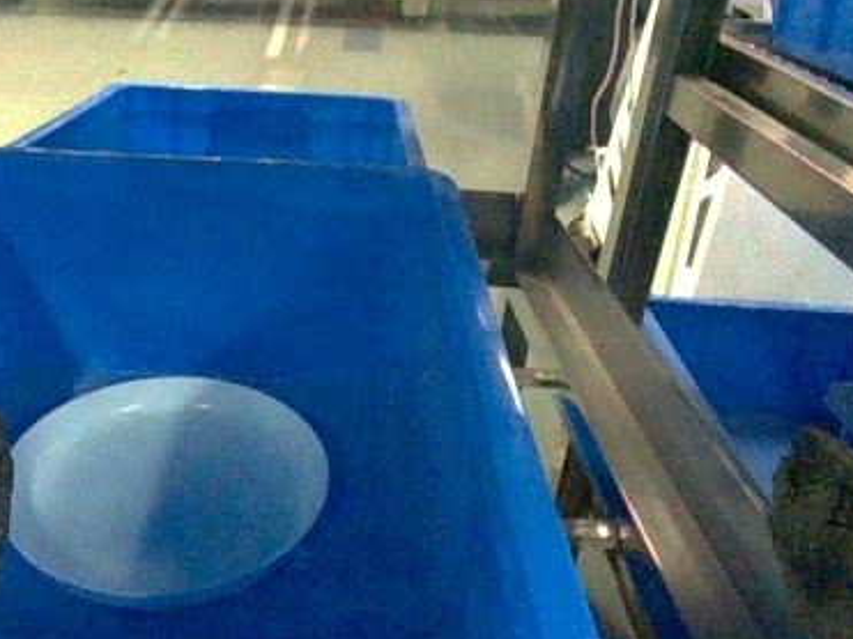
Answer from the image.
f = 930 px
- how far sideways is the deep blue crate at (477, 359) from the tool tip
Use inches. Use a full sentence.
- Compared with the fingertips, the deep blue crate at (477, 359) sits off to the side by 2.3 inches to the right.
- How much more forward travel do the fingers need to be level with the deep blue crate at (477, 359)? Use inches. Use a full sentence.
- In the pointing direction, the distance still to close between the jaws and the deep blue crate at (477, 359) is 9.2 inches.
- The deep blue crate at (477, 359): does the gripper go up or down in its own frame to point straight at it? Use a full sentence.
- In the tool frame, pointing straight at the deep blue crate at (477, 359) requires the gripper to move down.
